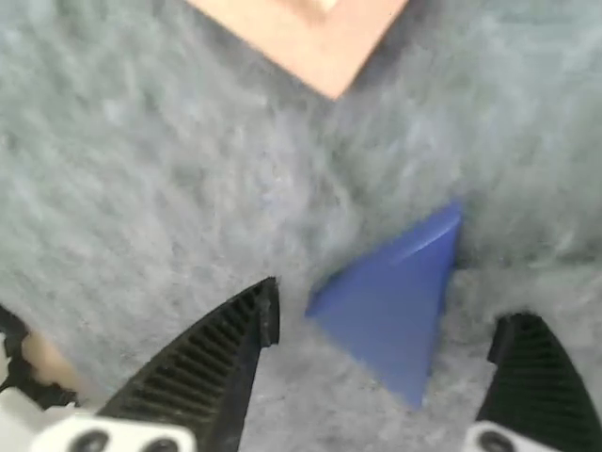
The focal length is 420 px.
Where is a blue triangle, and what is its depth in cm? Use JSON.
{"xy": [396, 291], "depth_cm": 11.4}
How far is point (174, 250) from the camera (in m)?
0.128
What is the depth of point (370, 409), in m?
0.148
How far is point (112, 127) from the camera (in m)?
0.112
